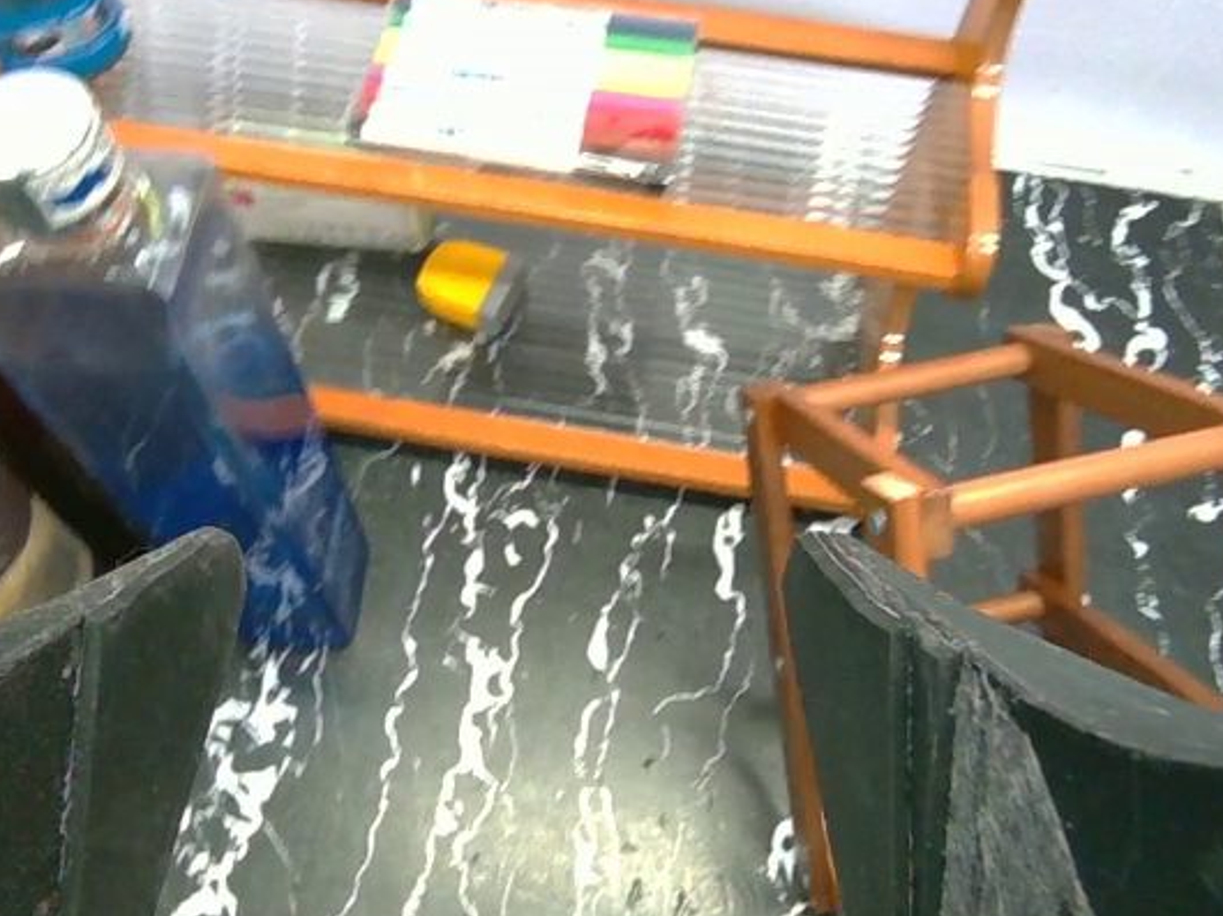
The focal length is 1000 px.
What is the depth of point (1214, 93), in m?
0.614
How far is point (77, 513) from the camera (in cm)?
43.4
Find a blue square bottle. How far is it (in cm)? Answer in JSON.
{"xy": [114, 298], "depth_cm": 25.6}
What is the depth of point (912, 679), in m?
0.099
